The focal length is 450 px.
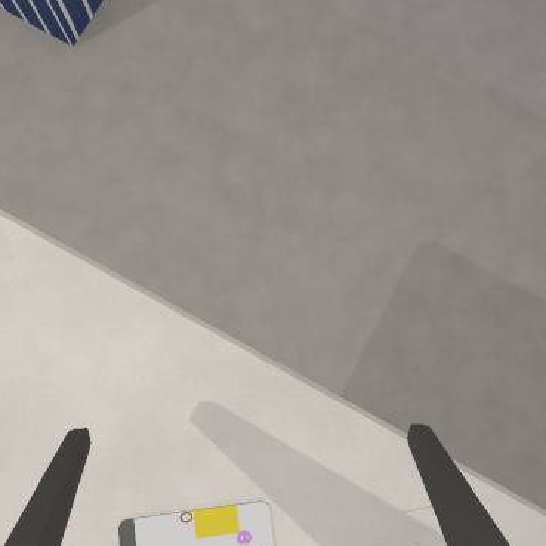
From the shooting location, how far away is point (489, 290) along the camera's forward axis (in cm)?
89.9

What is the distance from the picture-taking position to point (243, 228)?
86.9 cm

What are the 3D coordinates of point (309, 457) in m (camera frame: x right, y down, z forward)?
(0.013, 0.068, 0.162)

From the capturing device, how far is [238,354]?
16.5 centimetres

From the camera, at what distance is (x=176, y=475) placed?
0.156m

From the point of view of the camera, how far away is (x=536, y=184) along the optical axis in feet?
3.094

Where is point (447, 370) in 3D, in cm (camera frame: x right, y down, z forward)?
(32.9, 18.8, 86.6)

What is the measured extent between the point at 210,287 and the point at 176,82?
0.419m

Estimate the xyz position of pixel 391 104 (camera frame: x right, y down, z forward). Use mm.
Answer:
(236, -337, 939)

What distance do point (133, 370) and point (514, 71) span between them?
3.535 ft

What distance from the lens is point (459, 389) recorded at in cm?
86.2

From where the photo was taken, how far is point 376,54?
0.954 m

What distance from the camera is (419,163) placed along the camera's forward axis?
0.926m

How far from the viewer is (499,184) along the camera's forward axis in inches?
36.83
